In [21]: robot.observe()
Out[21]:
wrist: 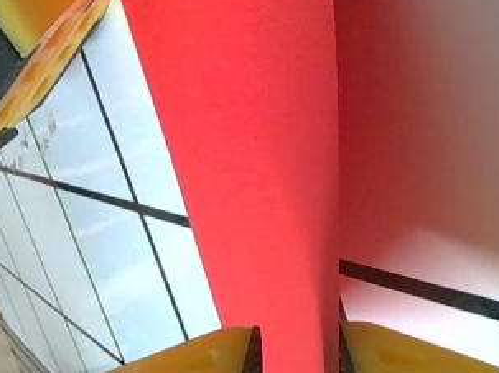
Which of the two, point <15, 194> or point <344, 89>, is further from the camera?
In this photo, of point <15, 194> and point <344, 89>, the more distant one is point <15, 194>.

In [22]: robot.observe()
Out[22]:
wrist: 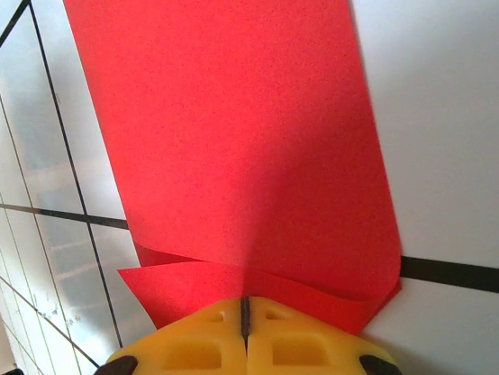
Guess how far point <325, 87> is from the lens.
From the lens, point <325, 87> is about 0.064 m away.

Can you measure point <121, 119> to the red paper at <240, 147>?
The distance separating point <121, 119> and the red paper at <240, 147> is roughly 0.055 m.

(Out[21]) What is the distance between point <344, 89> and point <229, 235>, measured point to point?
A straight line from point <344, 89> to point <229, 235> would be 0.069 m long.

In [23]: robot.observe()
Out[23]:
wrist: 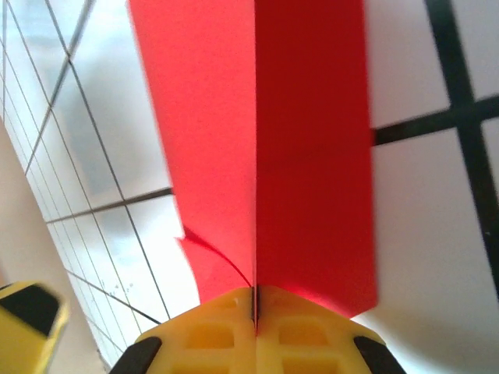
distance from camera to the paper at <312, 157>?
The z-distance from the camera to the paper at <312, 157> is 0.078 m.

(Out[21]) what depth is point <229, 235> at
From the look of it, point <229, 235> is 0.172 m from the camera.

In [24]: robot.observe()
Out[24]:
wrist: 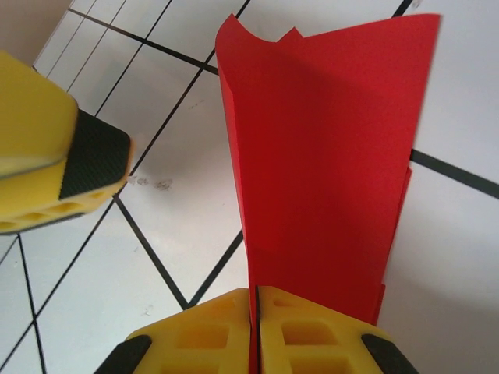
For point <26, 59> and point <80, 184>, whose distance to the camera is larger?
Between point <80, 184> and point <26, 59>, the one that lies farther from the camera is point <26, 59>.

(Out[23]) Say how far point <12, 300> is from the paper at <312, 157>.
Point <12, 300> and the paper at <312, 157> sit about 0.155 m from each other.

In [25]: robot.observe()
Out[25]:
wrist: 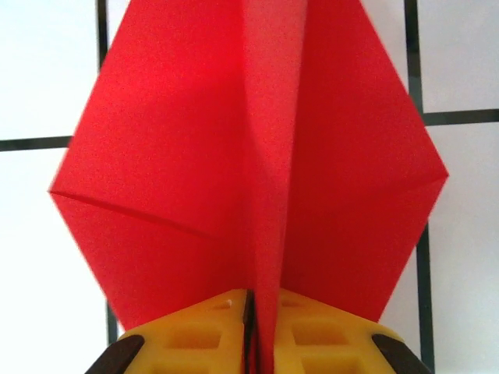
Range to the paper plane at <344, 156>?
From the viewpoint of this photo, the paper plane at <344, 156> is 0.093 m away.

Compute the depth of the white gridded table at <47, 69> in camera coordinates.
From the lens, the white gridded table at <47, 69> is about 0.107 m away.

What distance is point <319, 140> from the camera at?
Point <319, 140> is at a depth of 0.094 m.

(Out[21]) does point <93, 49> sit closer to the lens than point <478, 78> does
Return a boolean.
False

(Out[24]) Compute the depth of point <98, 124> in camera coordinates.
Point <98, 124> has a depth from the camera of 0.094 m.

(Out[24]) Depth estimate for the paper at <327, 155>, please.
The distance from the camera to the paper at <327, 155> is 0.116 m.

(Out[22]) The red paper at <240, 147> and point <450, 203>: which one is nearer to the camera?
The nearer to the camera, of the red paper at <240, 147> and point <450, 203>, is point <450, 203>.

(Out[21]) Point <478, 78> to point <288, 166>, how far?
As the crow flies, point <478, 78> to point <288, 166> is 0.053 m.

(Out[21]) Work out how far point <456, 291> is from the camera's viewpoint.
The z-distance from the camera to point <456, 291> is 0.113 m.

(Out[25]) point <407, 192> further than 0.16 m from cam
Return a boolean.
False

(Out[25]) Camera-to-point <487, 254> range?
Point <487, 254> appears at a camera distance of 0.091 m.

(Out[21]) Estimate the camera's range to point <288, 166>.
The camera sees point <288, 166> at a depth of 0.135 m.

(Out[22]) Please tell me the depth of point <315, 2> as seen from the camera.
Measured from the camera, point <315, 2> is 0.061 m away.

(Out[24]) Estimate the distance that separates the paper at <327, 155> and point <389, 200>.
The straight-line distance between the paper at <327, 155> and point <389, 200> is 0.028 m.

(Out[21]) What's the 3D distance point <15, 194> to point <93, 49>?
Taking depth into account, point <15, 194> and point <93, 49> are 0.217 m apart.

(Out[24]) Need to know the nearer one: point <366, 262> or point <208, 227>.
Measured from the camera, the closer of point <366, 262> and point <208, 227> is point <366, 262>.

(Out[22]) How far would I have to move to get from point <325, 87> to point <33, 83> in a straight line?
As the crow flies, point <325, 87> to point <33, 83> is 0.167 m.

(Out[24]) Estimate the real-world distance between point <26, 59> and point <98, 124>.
As the crow flies, point <26, 59> to point <98, 124> is 0.521 m.

